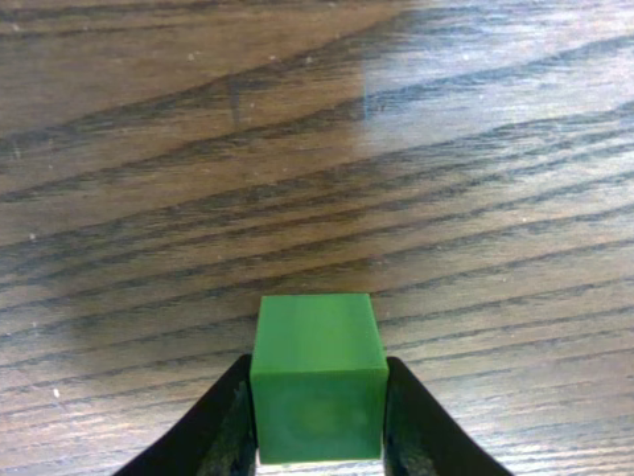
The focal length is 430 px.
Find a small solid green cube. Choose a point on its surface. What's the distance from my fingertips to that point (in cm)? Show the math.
Where the fingertips would meet: at (322, 375), depth ≈ 9.9 cm
Small solid green cube: at (318, 369), depth ≈ 8.1 cm
Forward = object depth - fingertip depth = 8.1 - 9.9 = -1.8 cm
Right of the fingertips ≈ -0.1 cm
Down from the fingertips ≈ -0.7 cm
Total distance = √(forward² + right² + down²) = √((-1.8)² + (-0.1)² + (-0.7)²) = 1.9 cm
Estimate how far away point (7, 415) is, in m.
0.116
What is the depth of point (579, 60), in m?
0.084
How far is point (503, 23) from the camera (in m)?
0.080
